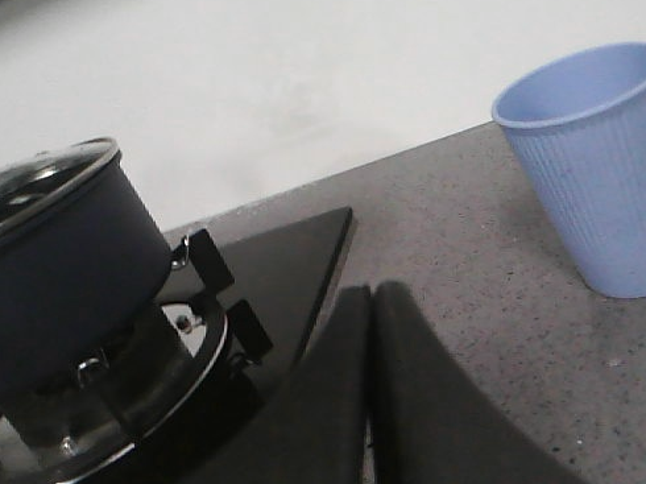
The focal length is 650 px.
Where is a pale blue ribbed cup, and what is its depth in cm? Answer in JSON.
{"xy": [605, 170], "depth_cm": 28.1}
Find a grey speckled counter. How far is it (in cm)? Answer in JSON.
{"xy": [506, 236], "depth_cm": 41.9}
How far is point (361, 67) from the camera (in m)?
0.598
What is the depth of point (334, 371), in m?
0.081
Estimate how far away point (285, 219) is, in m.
0.595
